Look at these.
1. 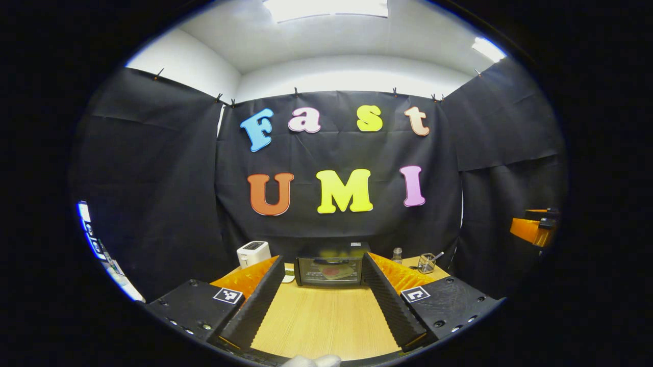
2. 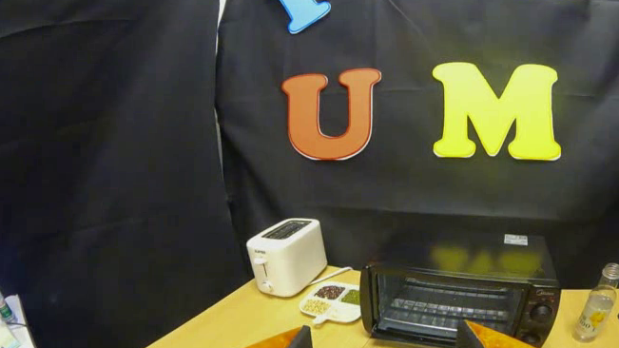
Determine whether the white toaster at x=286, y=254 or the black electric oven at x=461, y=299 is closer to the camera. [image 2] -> It's the black electric oven.
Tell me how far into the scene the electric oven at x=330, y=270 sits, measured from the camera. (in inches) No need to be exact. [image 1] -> Roughly 24in.
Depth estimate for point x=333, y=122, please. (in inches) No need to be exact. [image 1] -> I'd estimate 43in.
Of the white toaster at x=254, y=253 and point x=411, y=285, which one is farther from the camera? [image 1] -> The white toaster at x=254, y=253 is the more distant one.
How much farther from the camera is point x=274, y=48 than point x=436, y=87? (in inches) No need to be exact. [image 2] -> About 9in further away.
